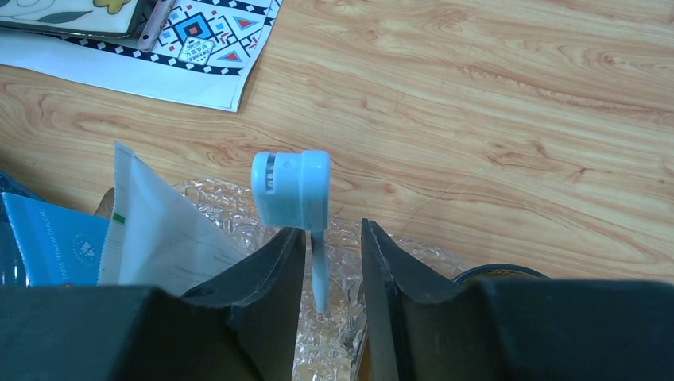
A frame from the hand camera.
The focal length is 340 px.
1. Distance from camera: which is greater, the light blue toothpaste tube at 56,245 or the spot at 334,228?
the spot at 334,228
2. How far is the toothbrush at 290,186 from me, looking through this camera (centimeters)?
9.0 centimeters
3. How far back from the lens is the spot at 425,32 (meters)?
0.334 meters
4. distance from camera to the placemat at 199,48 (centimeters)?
32.6 centimeters
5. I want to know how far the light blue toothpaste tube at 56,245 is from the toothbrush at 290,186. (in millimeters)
93 millimeters
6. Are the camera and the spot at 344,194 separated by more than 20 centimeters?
yes
